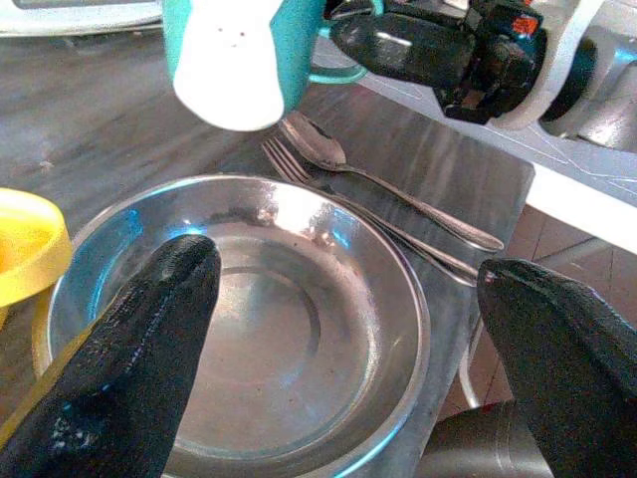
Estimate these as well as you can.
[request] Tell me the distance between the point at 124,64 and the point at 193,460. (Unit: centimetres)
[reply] 34 cm.
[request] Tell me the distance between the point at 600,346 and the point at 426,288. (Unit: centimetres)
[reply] 18 cm.
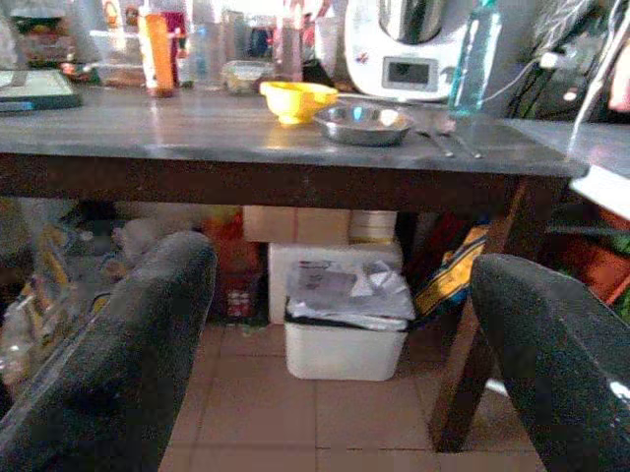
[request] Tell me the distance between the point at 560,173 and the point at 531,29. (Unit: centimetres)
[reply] 66 cm.
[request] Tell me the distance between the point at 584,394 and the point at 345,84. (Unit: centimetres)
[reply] 109 cm.
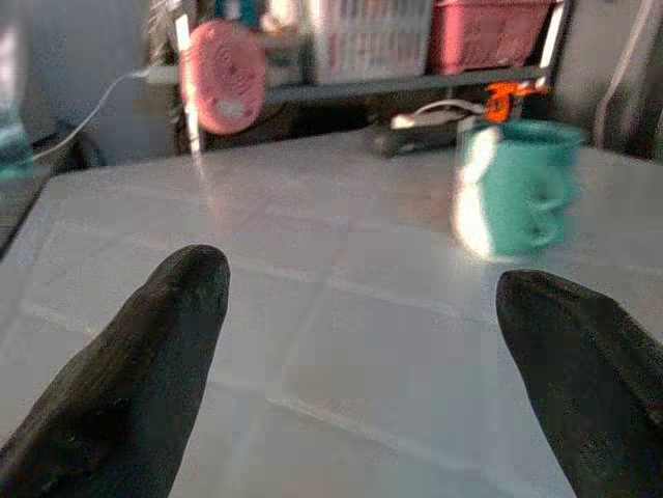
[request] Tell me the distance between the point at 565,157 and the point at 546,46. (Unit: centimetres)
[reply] 77 cm.
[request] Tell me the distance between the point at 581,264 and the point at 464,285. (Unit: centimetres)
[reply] 10 cm.
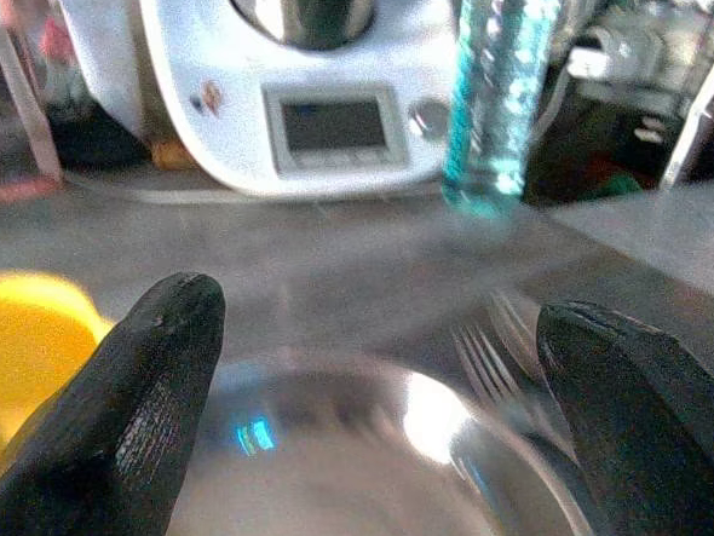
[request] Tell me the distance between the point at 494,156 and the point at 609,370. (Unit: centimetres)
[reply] 36 cm.
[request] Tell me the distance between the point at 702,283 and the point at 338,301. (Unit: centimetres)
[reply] 25 cm.
